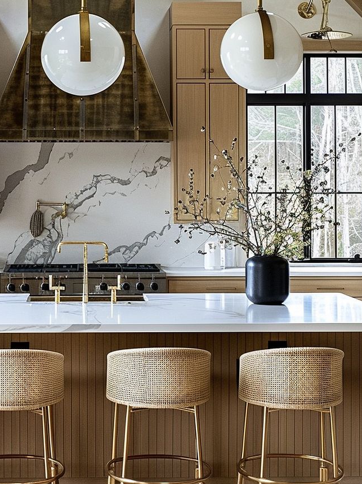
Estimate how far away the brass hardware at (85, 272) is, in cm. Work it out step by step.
Endpoints: (84, 240), (84, 303)
Physical span ≈ 30.5 cm
Apparent span = 303 - 240 = 63 px
Focal length ≈ 730 px
Distance = focal length * physical span / apparent span = 730 * 30.5 / 63 = 353.4 cm
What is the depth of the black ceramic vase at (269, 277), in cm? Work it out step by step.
Endpoints: (266, 255), (266, 305)
Physical span ≈ 24.7 cm
Apparent span = 305 - 255 = 50 px
Distance = focal length * physical span / apparent span = 730 * 24.7 / 50 = 360.6 cm
